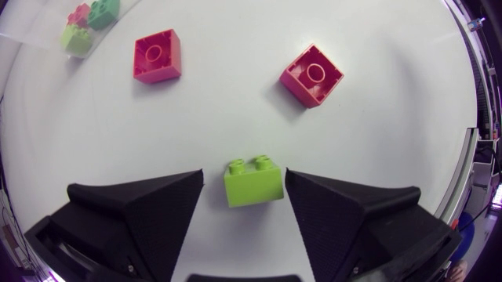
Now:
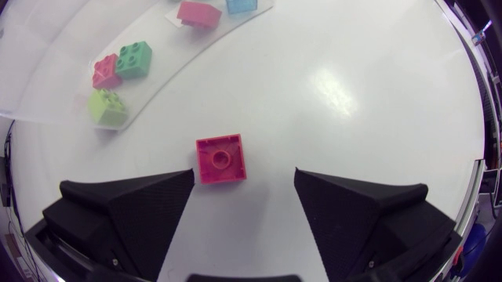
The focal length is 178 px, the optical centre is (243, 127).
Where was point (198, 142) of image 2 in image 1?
[137, 42]
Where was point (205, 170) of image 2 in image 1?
[138, 66]
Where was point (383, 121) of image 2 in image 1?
[344, 37]
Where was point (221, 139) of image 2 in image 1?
[156, 37]
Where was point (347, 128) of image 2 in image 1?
[297, 35]
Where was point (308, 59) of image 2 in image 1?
out of view
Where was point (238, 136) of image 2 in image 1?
[170, 30]
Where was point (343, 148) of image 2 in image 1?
[293, 52]
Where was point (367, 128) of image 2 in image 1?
[324, 39]
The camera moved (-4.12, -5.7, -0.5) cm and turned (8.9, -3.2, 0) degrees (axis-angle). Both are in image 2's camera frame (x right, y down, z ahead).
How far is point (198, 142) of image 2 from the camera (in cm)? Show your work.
Same point in image 1: (137, 42)
Lens distortion: too large to triangulate
Estimated depth ≈ 12.1 cm
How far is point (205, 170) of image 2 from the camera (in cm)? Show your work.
Same point in image 1: (138, 66)
Lens distortion: too large to triangulate
Estimated depth ≈ 12.2 cm
